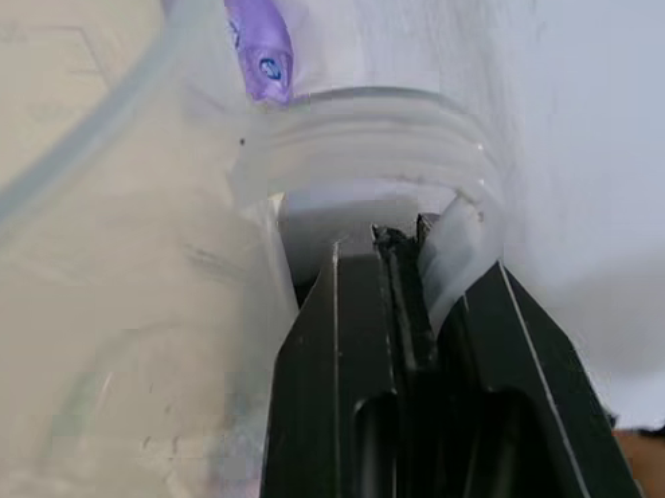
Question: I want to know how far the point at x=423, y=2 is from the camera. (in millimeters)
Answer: 603 millimeters

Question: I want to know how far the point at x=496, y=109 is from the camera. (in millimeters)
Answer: 654 millimeters

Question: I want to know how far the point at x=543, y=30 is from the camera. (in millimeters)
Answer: 592 millimeters

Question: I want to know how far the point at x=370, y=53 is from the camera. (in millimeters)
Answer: 640 millimeters

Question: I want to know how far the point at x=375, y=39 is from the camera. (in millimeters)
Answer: 632 millimeters

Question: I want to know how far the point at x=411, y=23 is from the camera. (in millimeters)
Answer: 615 millimeters

